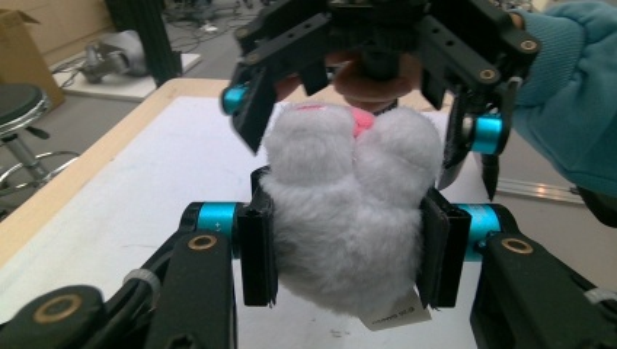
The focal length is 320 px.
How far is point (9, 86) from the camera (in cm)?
106.7
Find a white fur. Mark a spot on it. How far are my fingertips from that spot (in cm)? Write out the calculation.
Where the fingertips would meet: pixel (335, 195), depth ≈ 11.4 cm
White fur: pixel (342, 218), depth ≈ 8.2 cm
Ahead = object depth - fingertip depth = 8.2 - 11.4 = -3.2 cm
Right of the fingertips ≈ -0.1 cm
Down from the fingertips ≈ 0.4 cm
Distance = sqrt(ahead^2 + right^2 + down^2) = sqrt((-3.2)^2 + (-0.1)^2 + 0.4^2) = 3.2 cm
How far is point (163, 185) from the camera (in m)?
0.405
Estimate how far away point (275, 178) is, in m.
0.089
